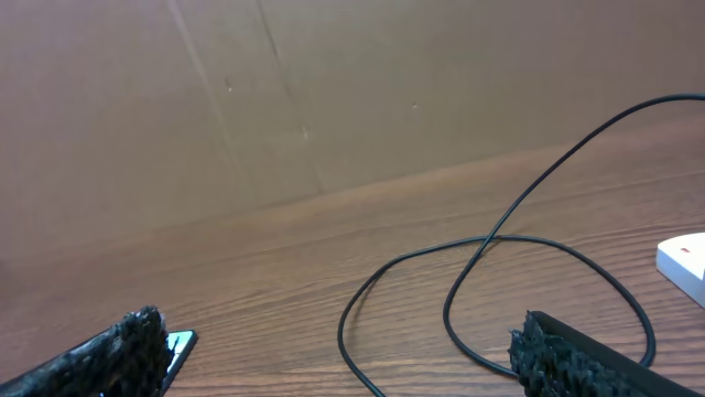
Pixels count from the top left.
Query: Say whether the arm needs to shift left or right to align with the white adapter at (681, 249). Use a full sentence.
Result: To line up with the white adapter at (681, 249), the gripper must shift right.
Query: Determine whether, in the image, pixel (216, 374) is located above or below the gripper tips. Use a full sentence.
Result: In the image, pixel (216, 374) is below the gripper tips.
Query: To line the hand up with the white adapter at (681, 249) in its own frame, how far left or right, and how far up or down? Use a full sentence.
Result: To center the white adapter at (681, 249) on the tool axis, the gripper moves 10.4 inches right and 3.3 inches down.
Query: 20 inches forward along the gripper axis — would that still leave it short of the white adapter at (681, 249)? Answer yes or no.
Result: no
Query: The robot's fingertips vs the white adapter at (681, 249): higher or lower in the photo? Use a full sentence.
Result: The robot's fingertips are lower in the photo.
